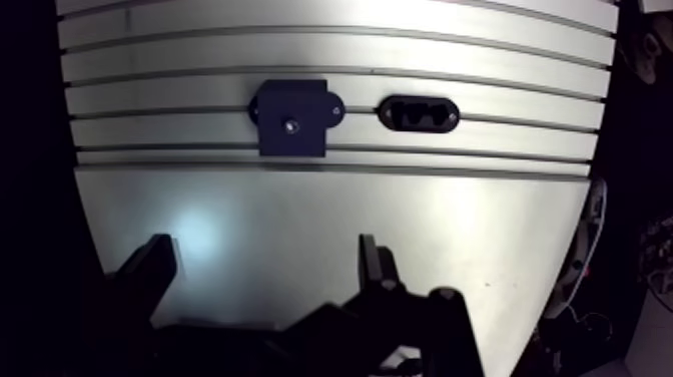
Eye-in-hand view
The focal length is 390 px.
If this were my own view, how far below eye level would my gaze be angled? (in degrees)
Roughly 67°.
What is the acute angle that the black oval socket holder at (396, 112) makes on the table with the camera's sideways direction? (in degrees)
Roughly 1°.
